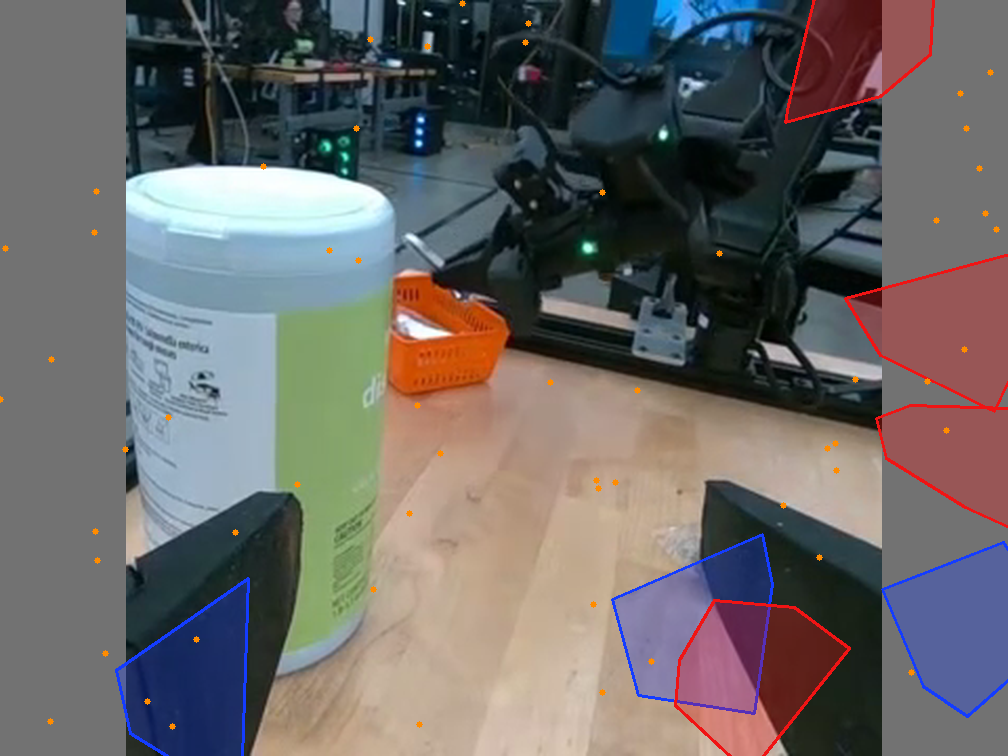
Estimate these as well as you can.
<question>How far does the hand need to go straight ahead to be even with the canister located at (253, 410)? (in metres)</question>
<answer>0.134</answer>
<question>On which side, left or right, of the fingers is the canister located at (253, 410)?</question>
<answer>left</answer>
